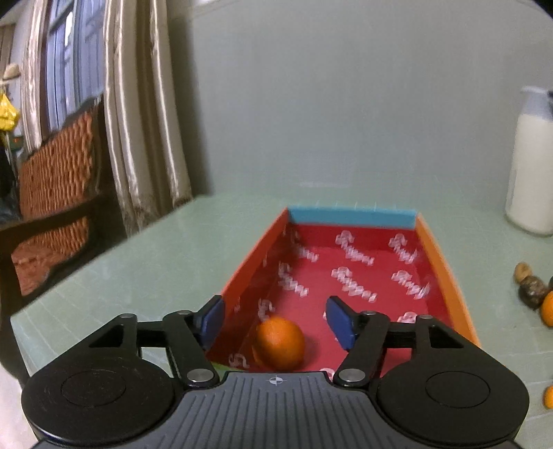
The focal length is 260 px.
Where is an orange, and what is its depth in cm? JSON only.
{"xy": [279, 342], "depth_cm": 16.5}
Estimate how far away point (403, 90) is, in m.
0.412
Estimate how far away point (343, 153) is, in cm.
52.1
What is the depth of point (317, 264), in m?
0.305
